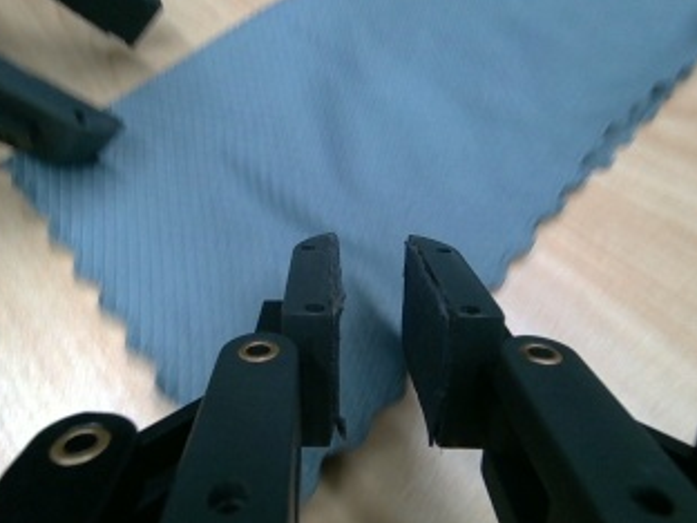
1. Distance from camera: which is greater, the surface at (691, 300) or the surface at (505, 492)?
surface at (691, 300)
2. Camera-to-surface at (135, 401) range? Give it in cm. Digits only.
10.8
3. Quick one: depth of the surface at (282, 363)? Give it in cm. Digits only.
6.5
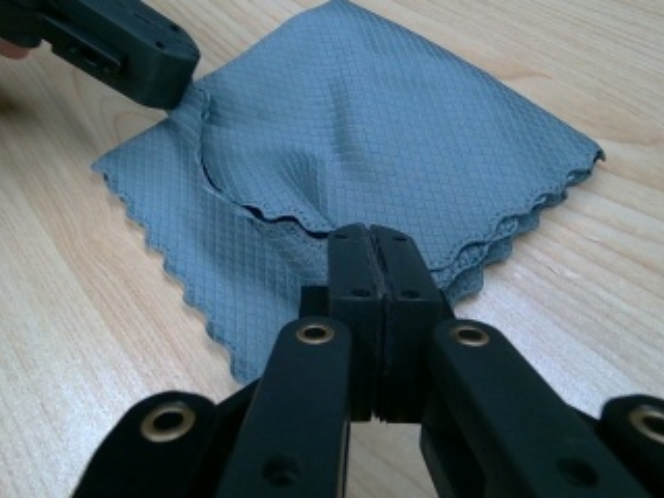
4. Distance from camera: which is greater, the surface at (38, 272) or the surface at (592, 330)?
surface at (38, 272)
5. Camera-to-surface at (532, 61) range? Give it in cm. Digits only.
17.8
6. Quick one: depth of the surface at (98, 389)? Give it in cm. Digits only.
12.0
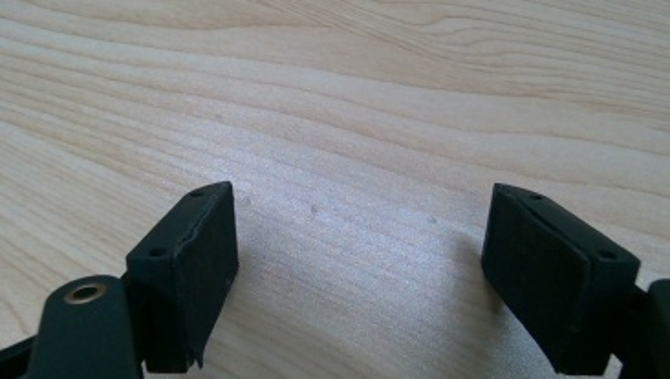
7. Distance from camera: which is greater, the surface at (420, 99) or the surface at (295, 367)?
surface at (420, 99)
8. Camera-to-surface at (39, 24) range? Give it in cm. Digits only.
15.0
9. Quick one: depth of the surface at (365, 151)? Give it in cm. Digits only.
12.3
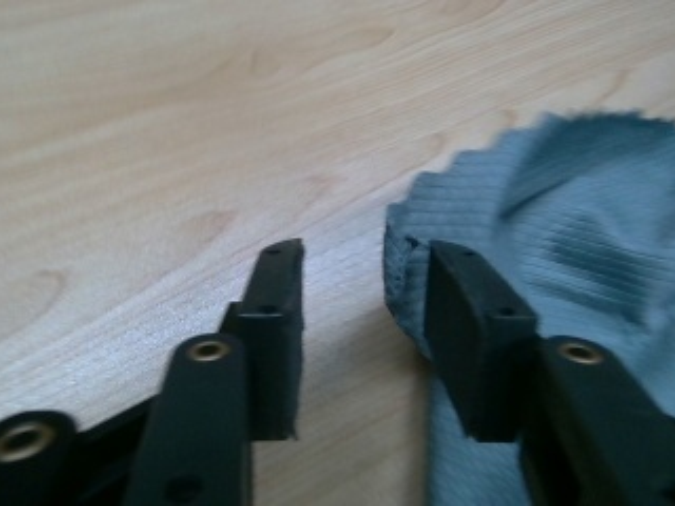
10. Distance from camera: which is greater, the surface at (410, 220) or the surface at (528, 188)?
surface at (528, 188)
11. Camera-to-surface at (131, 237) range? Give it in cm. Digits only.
13.6
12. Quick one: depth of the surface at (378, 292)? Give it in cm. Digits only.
13.9
